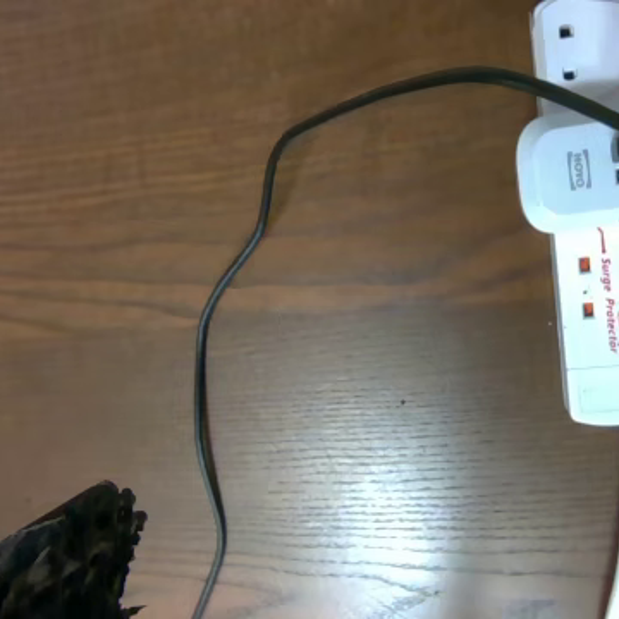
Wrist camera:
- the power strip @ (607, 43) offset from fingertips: Right by 9.7 centimetres / up by 7.5 centimetres / forward by 20.0 centimetres
